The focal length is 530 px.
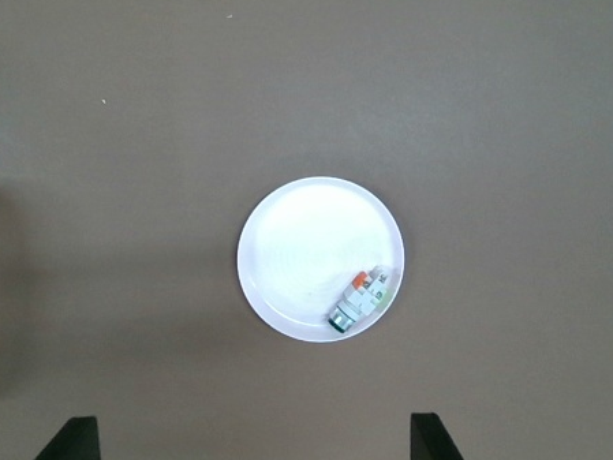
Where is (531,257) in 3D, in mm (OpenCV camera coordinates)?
(256, 31, 609)

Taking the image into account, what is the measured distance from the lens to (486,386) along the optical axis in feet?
2.04

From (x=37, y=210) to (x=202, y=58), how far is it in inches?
9.97

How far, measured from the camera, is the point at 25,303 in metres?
0.59

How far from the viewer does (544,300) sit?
24.17 inches

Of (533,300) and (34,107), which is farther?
(533,300)

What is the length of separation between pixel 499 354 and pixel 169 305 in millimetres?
385

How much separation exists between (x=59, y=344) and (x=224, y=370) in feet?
0.64

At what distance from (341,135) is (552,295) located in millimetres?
303

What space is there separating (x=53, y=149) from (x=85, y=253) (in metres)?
0.12

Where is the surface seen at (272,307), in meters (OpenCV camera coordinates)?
(-0.039, 0.088, 0.597)

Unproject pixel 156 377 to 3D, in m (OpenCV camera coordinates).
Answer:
(-0.175, 0.172, 0.607)

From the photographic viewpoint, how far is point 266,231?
593mm

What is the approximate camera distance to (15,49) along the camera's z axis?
1.863 feet

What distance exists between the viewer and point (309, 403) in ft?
2.02

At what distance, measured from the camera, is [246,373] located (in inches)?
24.03

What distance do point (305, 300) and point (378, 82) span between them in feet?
0.84

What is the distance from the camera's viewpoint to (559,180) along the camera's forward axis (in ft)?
1.97

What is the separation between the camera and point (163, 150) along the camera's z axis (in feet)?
1.92
